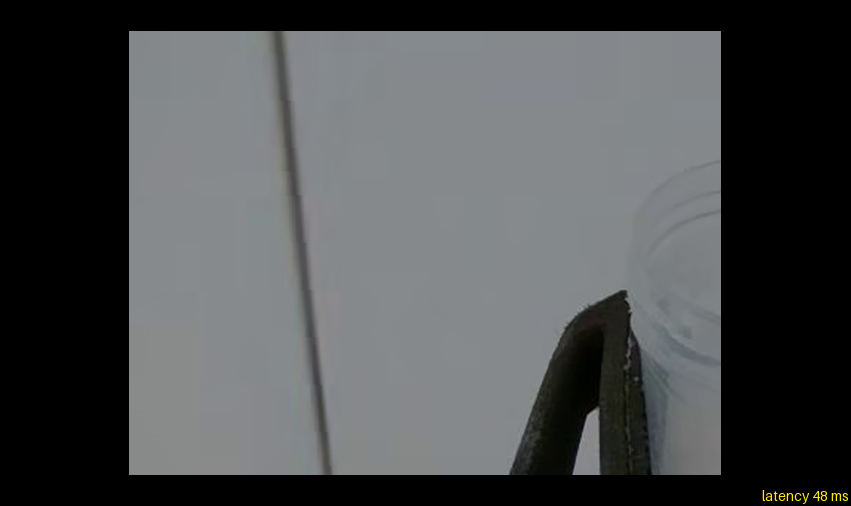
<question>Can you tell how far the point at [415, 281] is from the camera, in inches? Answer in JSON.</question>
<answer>{"value_in": 14.7}</answer>
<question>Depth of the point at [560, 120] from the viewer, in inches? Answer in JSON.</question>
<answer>{"value_in": 13.2}</answer>
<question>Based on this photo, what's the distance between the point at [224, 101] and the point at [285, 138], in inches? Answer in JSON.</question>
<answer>{"value_in": 0.8}</answer>
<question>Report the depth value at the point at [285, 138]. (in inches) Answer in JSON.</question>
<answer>{"value_in": 13.9}</answer>
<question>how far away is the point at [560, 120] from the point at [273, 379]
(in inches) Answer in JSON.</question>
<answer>{"value_in": 6.2}</answer>
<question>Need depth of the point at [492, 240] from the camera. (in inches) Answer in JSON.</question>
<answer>{"value_in": 14.2}</answer>
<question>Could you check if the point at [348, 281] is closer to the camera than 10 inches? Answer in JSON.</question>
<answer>{"value": false}</answer>
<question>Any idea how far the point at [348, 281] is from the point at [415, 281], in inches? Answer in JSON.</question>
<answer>{"value_in": 1.0}</answer>
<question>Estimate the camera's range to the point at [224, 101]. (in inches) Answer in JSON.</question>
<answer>{"value_in": 13.8}</answer>
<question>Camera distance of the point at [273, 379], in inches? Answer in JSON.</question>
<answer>{"value_in": 15.9}</answer>
